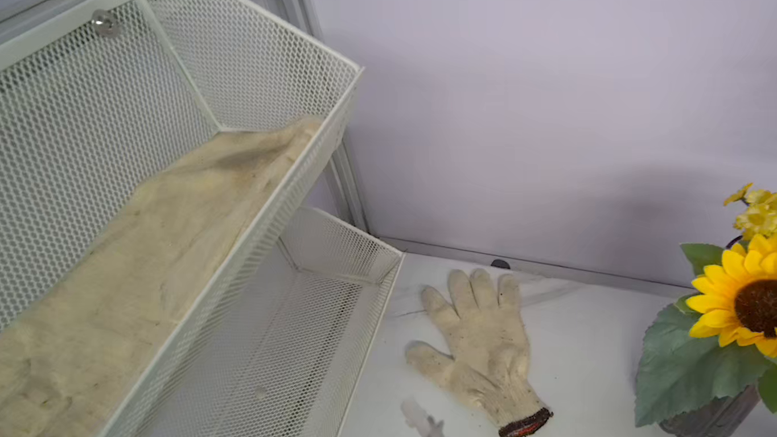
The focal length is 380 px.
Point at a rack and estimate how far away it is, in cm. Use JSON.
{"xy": [257, 58], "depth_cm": 23.4}
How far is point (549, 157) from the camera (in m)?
0.45
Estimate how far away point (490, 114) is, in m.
0.43
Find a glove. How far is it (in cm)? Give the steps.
Location: (479, 351)
Edge pixels: (449, 272), (488, 420)
Size in pixels = sqrt((488 - 449)^2 + (420 - 272)^2) = 153 px
Actual size: about 19.2 cm
Depth = focal length * actual size / size in pixels = 380 * 19.2 / 153 = 47.7 cm
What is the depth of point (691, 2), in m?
0.31
